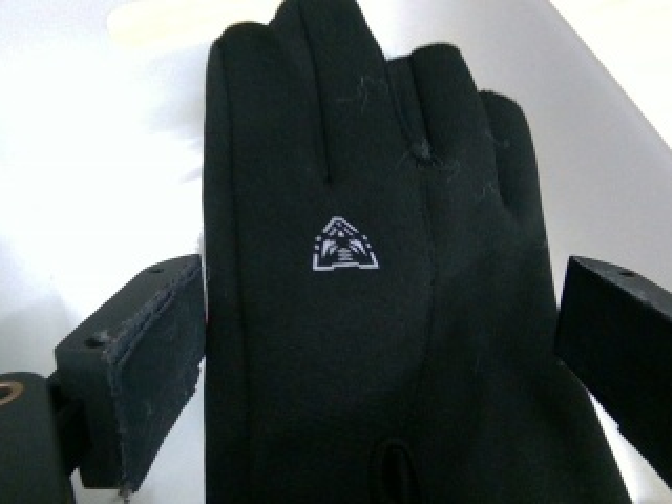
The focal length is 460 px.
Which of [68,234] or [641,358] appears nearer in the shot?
[641,358]

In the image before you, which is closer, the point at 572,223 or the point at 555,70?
the point at 572,223

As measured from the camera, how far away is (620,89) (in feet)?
0.877

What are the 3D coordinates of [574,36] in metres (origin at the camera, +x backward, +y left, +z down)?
(-0.278, -0.147, -0.133)

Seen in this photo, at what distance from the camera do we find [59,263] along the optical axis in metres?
0.193

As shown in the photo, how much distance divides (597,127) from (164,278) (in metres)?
0.261

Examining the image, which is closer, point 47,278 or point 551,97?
point 47,278

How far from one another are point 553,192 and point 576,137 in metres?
0.041

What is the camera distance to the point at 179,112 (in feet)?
0.722

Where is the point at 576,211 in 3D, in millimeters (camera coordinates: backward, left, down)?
(-235, -126, -21)

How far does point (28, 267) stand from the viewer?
7.49 inches

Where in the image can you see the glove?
[360, 347]

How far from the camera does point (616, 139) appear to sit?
0.834 ft

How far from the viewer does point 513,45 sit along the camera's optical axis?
269 millimetres

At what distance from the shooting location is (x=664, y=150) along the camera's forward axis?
10.08 inches

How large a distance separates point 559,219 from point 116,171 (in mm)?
218

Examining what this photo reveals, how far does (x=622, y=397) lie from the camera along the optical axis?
78 mm

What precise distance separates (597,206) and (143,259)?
22.7 centimetres
